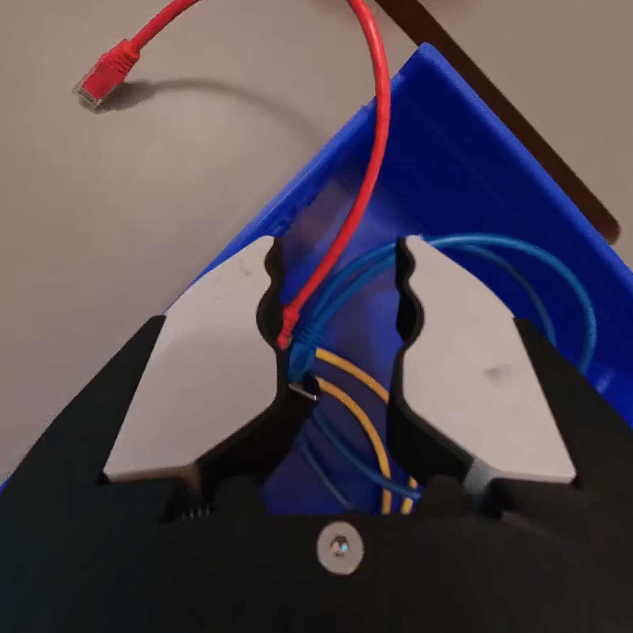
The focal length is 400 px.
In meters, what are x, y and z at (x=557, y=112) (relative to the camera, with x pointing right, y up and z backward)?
(0.166, 0.140, -0.250)

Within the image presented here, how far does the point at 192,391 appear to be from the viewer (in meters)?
0.079

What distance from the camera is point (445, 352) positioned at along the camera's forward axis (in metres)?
0.083

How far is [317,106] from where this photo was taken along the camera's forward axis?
0.223 metres

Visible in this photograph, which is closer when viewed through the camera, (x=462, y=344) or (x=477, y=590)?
(x=477, y=590)

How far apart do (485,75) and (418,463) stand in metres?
0.261

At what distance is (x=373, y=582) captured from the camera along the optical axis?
0.168ft

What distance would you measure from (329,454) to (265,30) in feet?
0.827

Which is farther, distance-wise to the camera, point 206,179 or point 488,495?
point 206,179

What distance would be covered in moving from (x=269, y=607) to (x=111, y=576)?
0.019 m

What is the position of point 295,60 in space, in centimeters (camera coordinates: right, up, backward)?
(-1.1, 14.8, -21.7)

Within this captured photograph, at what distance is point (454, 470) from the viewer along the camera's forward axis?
2.71 inches

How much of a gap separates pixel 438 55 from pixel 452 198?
0.075 metres

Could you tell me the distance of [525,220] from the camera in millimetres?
170

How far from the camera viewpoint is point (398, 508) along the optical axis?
0.276 meters

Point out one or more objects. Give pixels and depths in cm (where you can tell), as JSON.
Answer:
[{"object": "black switch", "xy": [305, 392], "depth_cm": 19.5}, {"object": "yellow cord", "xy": [358, 410]}, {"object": "red cord", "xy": [382, 78]}, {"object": "blue bin", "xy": [509, 181], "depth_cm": 15.6}]

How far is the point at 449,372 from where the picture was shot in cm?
7.9

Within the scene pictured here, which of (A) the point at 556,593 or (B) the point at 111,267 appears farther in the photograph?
(B) the point at 111,267
